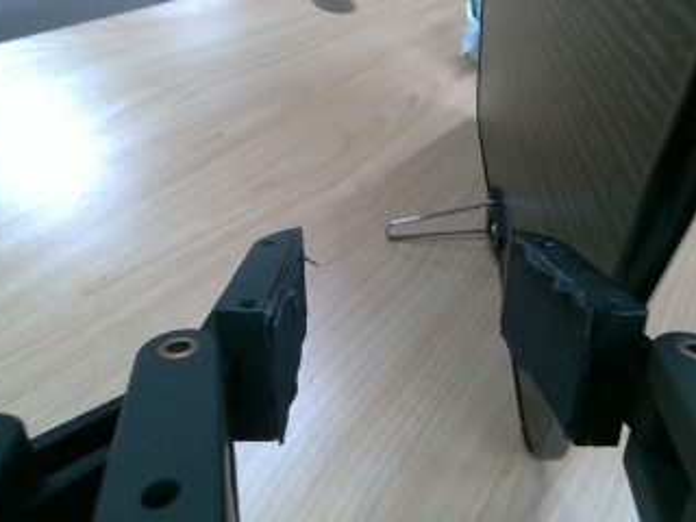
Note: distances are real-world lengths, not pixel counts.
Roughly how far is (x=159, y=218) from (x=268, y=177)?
7.6cm

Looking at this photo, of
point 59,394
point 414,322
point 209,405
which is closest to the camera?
point 209,405

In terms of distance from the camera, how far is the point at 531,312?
0.095 metres

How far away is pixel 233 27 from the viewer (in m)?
0.445

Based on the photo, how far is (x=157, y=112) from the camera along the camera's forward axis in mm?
346

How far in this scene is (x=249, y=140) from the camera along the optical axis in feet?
1.122

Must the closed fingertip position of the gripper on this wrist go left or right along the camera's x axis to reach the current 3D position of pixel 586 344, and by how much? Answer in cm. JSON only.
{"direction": "right", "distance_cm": 2.6}

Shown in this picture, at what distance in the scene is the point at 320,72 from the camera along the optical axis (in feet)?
1.367

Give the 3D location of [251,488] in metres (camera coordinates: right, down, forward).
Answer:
(-0.041, 0.096, 0.199)

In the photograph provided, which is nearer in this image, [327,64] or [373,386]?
[373,386]

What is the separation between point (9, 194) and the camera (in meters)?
0.277

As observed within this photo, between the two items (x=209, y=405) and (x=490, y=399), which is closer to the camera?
(x=209, y=405)

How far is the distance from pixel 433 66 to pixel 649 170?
389 millimetres

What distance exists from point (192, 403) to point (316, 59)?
0.421 meters

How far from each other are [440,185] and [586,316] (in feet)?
0.910

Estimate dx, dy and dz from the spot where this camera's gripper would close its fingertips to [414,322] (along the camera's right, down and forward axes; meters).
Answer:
(0.025, 0.033, 0.152)

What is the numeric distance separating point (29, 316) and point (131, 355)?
0.181 ft

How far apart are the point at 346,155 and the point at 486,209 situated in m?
0.108

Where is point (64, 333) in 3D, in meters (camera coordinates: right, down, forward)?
(-0.136, 0.035, 0.229)

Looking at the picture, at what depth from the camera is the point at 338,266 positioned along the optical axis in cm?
28.1

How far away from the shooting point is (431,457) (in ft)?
0.713

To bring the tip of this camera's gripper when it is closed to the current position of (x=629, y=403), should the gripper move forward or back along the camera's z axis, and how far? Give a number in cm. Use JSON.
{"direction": "back", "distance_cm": 3.7}

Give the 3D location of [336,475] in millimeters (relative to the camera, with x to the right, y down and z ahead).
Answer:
(-5, 94, 207)

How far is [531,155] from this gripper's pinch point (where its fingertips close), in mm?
138

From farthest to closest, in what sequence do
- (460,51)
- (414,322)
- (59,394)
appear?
(460,51) → (414,322) → (59,394)

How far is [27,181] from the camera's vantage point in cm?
28.5

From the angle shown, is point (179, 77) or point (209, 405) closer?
point (209, 405)
